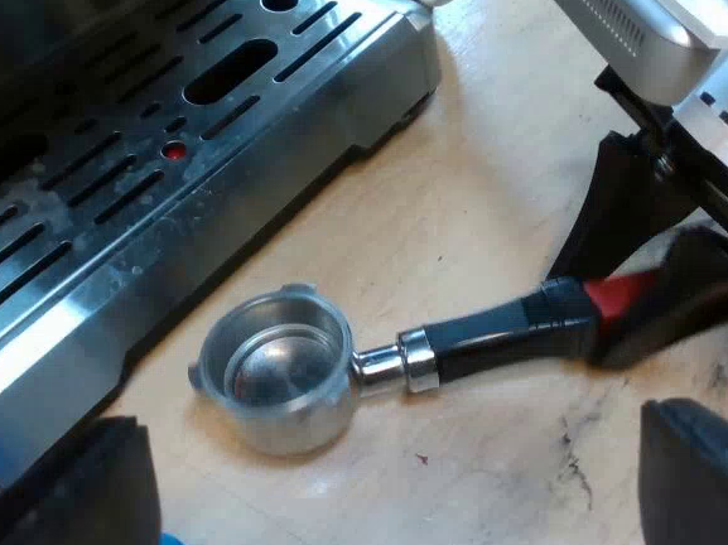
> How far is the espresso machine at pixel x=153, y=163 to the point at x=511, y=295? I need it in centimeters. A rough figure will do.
17
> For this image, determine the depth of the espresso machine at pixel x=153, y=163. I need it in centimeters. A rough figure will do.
33
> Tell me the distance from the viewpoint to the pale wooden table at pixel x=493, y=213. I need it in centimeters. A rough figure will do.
39
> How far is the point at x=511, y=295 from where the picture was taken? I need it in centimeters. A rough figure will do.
36
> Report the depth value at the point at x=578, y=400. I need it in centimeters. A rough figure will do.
32
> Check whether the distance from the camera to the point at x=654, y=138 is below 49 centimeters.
Yep.
